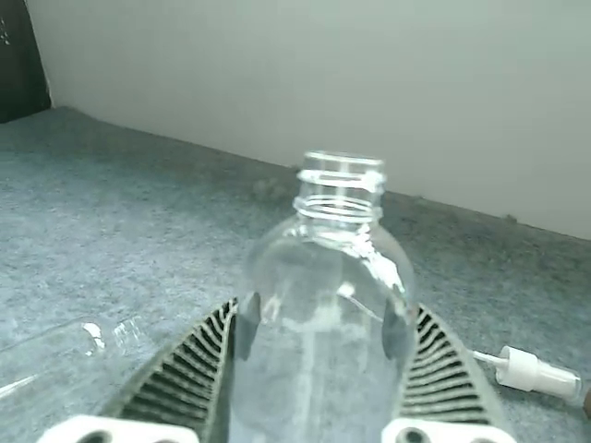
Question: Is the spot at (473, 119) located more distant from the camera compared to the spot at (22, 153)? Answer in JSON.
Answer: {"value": false}

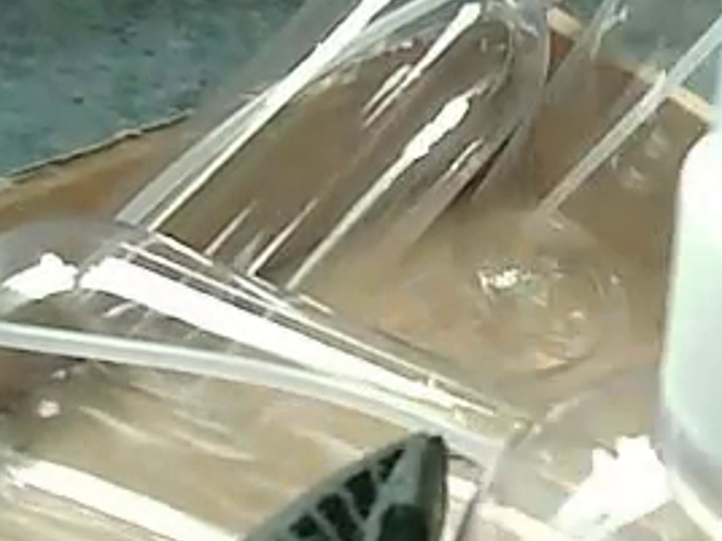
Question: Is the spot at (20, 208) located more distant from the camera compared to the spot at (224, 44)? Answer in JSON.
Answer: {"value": false}

